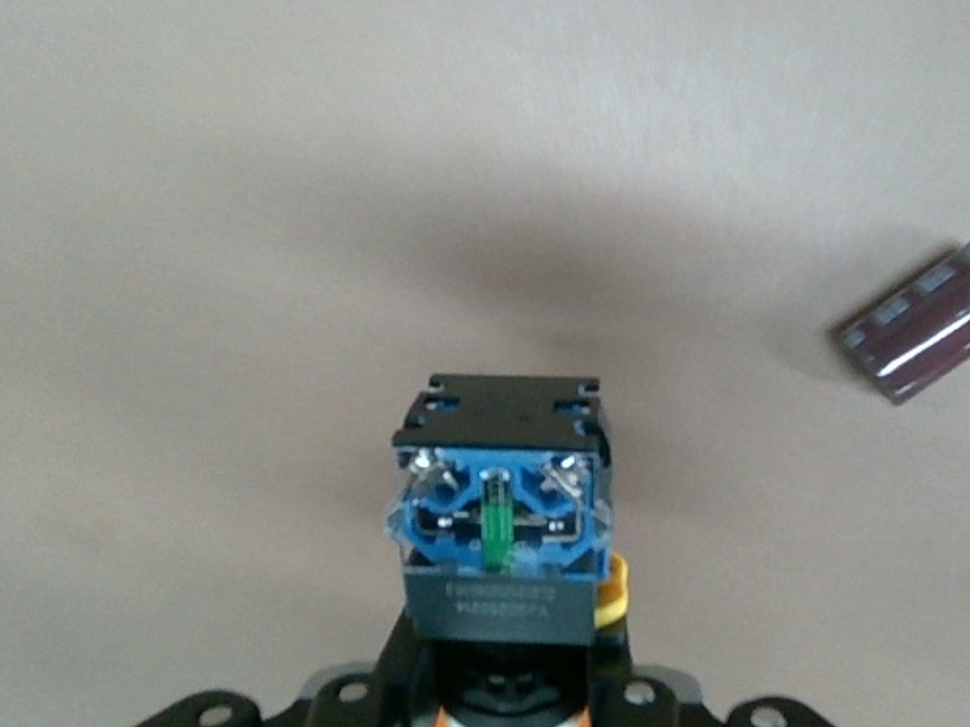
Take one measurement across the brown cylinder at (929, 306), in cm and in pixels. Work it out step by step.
Real size ≈ 3.2 cm
Endpoints: (909, 276), (966, 359)
Size in the image = √((966 - 909)² + (359 - 276)²) = 101 px
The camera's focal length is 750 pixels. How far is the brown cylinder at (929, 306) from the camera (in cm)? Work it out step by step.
Depth = focal length · real size / size in the image = 750 · 3.2 / 101 = 23.8 cm
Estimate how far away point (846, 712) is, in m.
0.297
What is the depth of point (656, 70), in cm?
24.0
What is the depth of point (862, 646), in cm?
28.9
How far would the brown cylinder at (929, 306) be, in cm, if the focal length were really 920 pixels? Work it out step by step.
Depth = focal length · real size / size in the image = 920 · 3.2 / 101 = 29.1 cm
